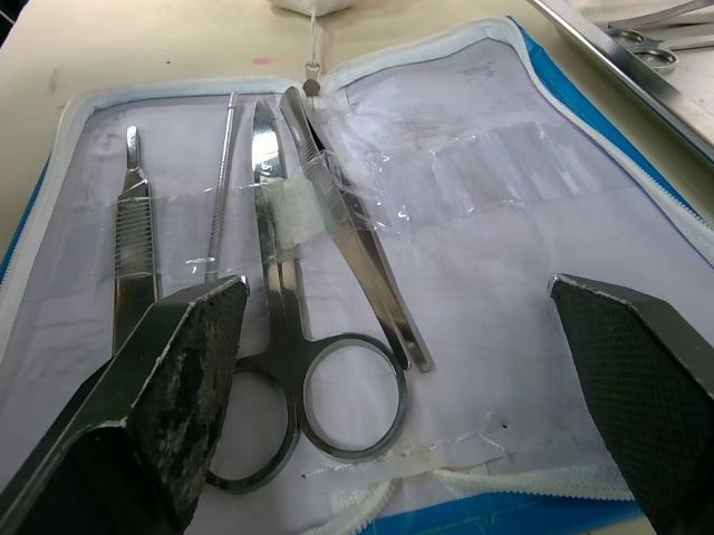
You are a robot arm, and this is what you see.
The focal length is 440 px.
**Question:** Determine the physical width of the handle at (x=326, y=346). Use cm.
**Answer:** 2.3 cm

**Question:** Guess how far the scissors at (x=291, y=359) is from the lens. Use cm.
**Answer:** 9.8 cm

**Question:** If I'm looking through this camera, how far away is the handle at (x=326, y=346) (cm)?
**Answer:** 10.0 cm

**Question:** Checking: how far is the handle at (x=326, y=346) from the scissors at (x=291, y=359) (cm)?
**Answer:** 0.8 cm

